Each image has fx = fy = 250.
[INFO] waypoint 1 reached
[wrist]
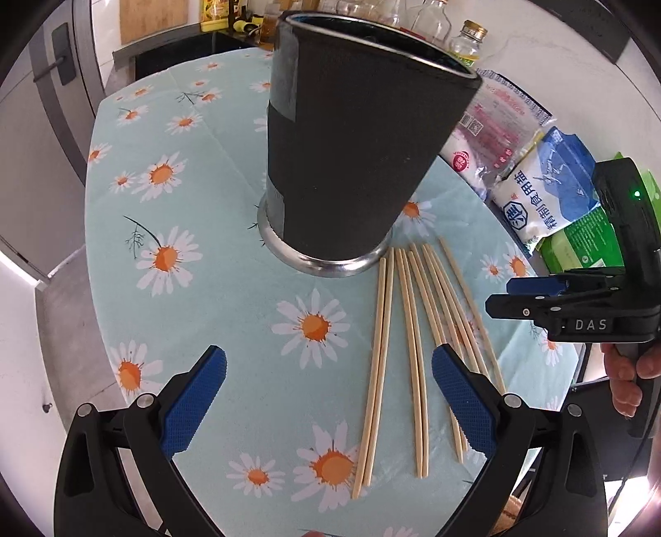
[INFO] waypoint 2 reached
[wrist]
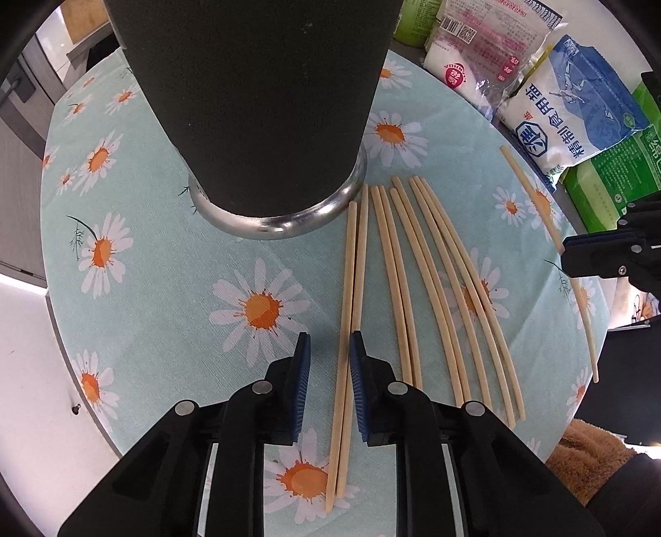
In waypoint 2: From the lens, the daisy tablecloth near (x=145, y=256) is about 13 centimeters away.
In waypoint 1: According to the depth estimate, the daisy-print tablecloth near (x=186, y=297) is 17 centimeters from the camera.
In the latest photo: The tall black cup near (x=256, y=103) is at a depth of 6 centimeters.
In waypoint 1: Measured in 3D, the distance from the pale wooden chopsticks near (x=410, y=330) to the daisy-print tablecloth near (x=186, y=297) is 18 centimeters.
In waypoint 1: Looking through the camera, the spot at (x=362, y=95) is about 8 centimeters away.
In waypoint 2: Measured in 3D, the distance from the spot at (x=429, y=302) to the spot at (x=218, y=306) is 12 centimeters.
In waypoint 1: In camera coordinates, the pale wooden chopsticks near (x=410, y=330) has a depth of 19 centimeters.
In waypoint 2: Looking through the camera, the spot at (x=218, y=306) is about 13 centimeters away.
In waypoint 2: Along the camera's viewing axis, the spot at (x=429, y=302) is 15 centimeters out.
